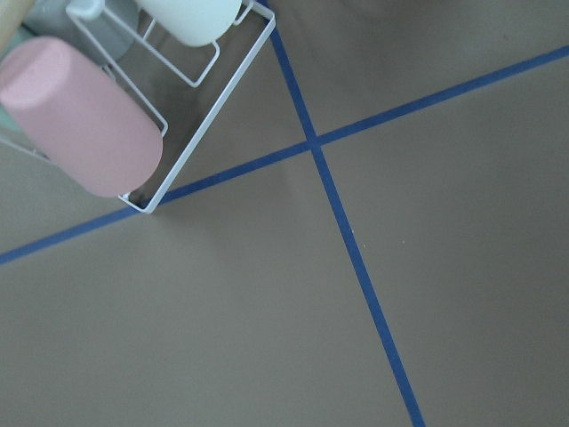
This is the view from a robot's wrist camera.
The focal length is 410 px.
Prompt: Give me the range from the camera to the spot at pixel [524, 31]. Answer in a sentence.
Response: It's roughly 39.2 centimetres from the lens.

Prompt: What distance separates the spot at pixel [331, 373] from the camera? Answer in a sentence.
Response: The depth is 36.7 centimetres.

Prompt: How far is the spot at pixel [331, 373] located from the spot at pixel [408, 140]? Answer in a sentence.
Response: The distance is about 22.4 centimetres.

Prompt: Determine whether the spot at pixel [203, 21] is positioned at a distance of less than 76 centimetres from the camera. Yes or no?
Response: Yes

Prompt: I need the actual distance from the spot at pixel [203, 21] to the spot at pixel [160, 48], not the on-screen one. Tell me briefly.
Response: approx 12.9 centimetres

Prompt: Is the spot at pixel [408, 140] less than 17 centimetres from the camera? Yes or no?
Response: No

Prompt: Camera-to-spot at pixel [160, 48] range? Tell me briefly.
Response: About 41.5 centimetres.

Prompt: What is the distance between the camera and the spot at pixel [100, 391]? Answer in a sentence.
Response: That's 38.0 centimetres.

